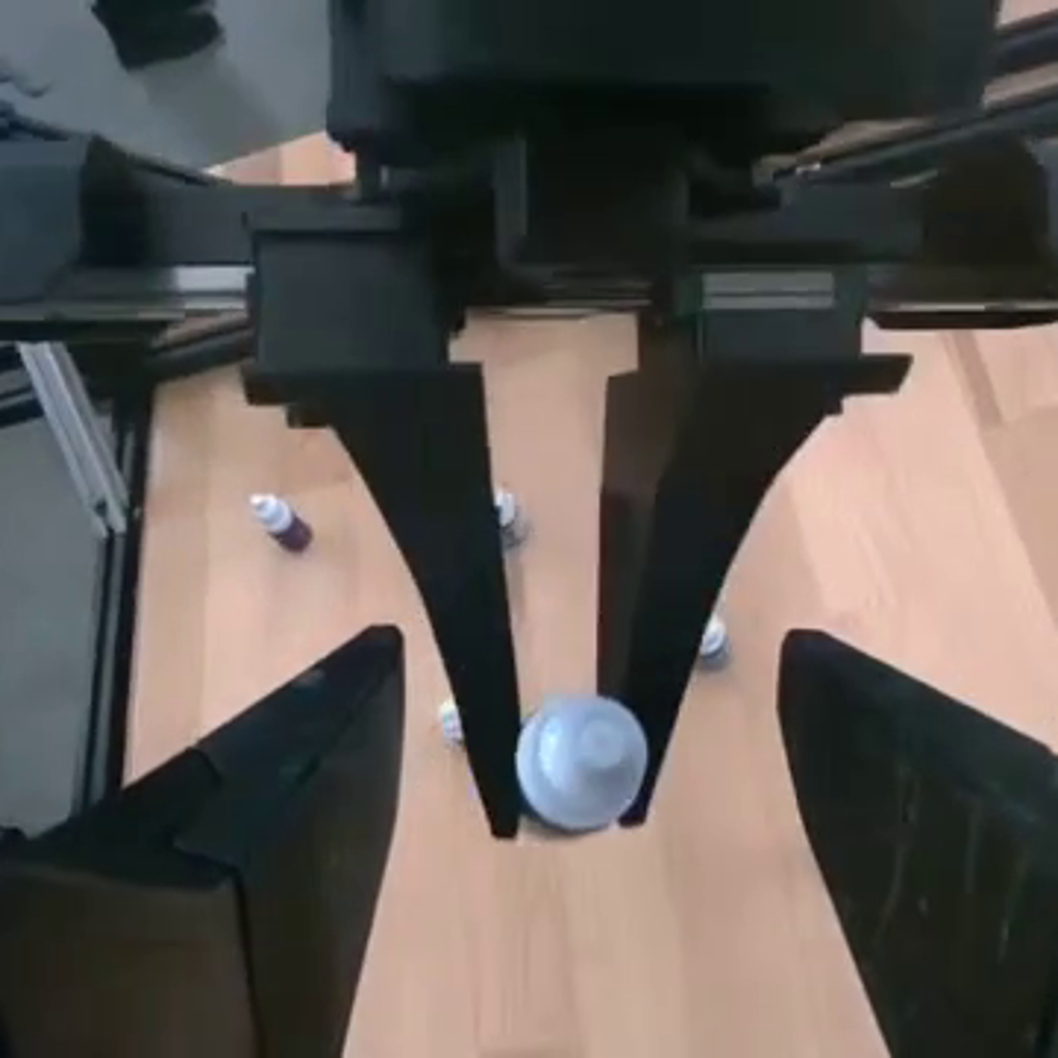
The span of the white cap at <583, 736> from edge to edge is 0.016 meters.
